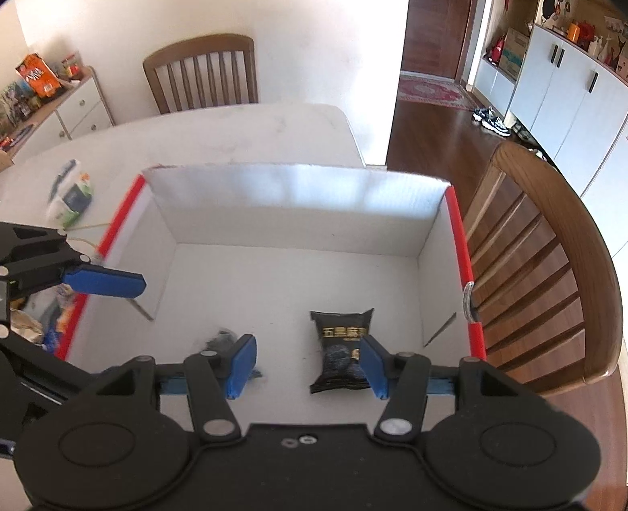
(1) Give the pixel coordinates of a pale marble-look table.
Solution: (243, 129)
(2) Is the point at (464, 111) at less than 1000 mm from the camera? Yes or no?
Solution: No
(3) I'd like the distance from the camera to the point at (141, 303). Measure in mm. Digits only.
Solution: 249
